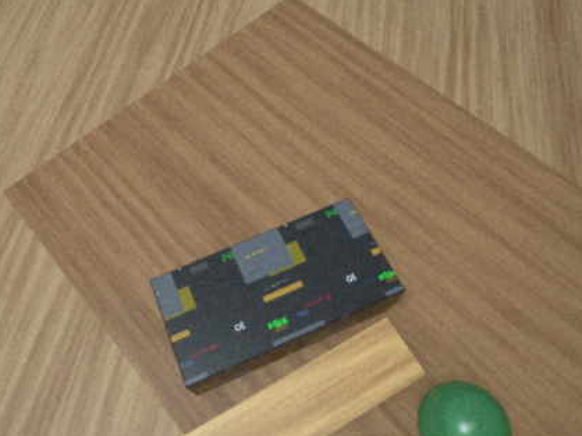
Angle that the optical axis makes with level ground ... 63 degrees
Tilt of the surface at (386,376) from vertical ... 90 degrees
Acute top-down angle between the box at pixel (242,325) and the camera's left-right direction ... 25 degrees
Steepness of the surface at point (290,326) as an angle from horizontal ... 0 degrees
